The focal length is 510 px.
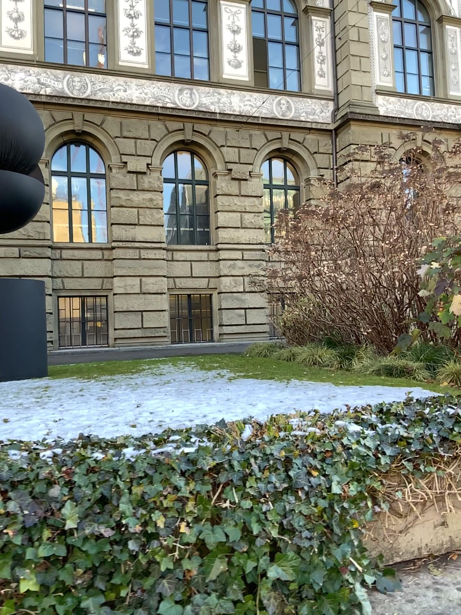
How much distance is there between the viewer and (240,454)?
78.8 inches

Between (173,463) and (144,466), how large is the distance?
11 cm

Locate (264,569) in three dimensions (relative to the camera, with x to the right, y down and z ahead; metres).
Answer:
(0.12, 0.90, 1.72)

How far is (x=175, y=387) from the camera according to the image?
484 cm

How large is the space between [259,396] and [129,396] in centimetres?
109

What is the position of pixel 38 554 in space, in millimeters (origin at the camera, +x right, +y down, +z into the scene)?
(-590, 785, 1573)

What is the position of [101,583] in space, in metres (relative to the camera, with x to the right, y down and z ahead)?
(-0.41, 0.91, 1.64)

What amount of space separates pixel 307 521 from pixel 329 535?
101 millimetres

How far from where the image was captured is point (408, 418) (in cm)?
243

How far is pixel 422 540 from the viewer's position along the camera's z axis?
7.37ft

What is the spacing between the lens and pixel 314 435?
2.19 metres

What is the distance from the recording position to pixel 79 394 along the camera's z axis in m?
4.58

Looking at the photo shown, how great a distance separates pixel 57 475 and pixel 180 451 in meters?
0.47

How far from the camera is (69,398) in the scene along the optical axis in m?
4.28

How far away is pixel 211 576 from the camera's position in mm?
1722

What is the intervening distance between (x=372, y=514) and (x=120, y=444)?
107 centimetres

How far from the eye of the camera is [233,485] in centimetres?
185
